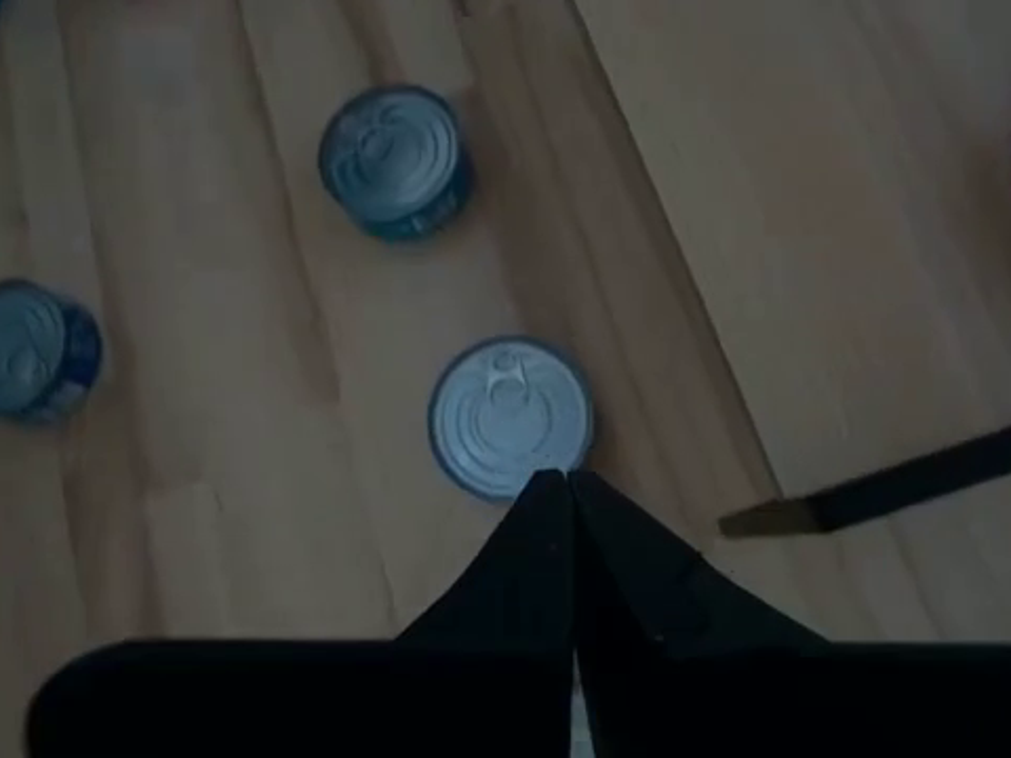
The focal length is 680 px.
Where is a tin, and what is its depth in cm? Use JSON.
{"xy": [510, 403], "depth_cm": 35.3}
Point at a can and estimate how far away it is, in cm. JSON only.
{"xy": [394, 161], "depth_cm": 39.2}
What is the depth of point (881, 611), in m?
0.332
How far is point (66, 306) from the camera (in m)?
0.417
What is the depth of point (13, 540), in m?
0.414
